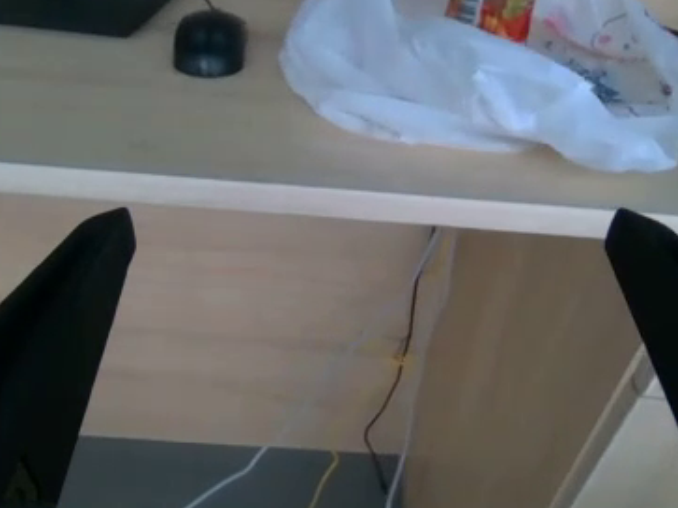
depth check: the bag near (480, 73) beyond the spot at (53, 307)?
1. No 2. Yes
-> 2. Yes
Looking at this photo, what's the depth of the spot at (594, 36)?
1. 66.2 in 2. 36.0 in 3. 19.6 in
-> 3. 19.6 in
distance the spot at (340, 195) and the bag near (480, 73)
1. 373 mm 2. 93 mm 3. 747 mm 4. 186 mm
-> 2. 93 mm
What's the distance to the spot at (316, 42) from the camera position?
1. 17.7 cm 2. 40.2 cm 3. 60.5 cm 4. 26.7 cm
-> 2. 40.2 cm
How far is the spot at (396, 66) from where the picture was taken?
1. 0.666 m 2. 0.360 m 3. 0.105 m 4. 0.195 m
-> 2. 0.360 m
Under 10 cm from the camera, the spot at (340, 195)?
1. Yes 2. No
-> 2. No
